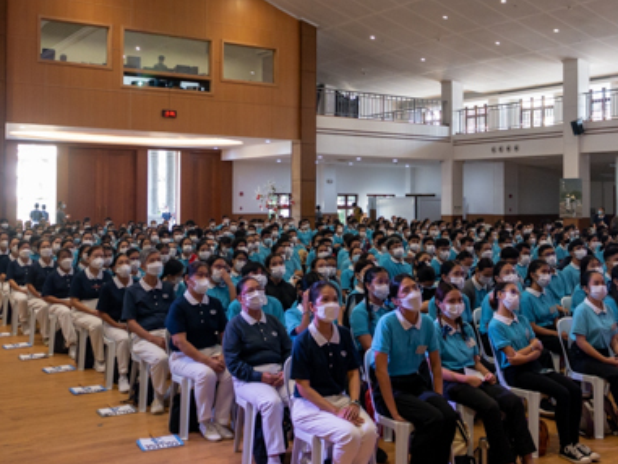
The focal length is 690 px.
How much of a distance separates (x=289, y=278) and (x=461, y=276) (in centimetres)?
411

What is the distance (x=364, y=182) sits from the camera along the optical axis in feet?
97.6

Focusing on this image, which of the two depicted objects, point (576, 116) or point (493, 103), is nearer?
point (576, 116)

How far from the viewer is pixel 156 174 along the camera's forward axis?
2456 centimetres

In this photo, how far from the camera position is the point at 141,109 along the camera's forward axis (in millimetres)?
19297

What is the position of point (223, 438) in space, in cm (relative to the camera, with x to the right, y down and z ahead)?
(-65, 157, 535)

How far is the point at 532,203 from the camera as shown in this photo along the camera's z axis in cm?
2674

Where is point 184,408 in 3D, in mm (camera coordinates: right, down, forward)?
(-939, 1327, 5336)

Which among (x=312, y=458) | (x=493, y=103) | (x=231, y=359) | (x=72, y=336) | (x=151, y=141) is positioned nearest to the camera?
(x=312, y=458)

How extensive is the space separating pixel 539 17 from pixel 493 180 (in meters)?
8.57

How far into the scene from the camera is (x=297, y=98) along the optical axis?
21.7m

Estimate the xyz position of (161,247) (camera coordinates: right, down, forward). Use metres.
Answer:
(-1.81, 0.18, 8.59)

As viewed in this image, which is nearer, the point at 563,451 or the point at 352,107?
the point at 563,451

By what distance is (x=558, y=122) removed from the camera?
2304cm

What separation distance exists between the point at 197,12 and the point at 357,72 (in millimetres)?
8179

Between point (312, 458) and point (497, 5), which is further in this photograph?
point (497, 5)

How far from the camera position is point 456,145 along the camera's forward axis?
24.7 m

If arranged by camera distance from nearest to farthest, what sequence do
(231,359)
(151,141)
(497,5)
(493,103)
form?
1. (231,359)
2. (497,5)
3. (151,141)
4. (493,103)

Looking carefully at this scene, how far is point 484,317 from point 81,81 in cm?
1559

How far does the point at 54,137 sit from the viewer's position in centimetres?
2118

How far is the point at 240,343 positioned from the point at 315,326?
801 mm

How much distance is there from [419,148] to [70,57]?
11830 millimetres

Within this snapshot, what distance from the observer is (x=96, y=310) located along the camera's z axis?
7.11m
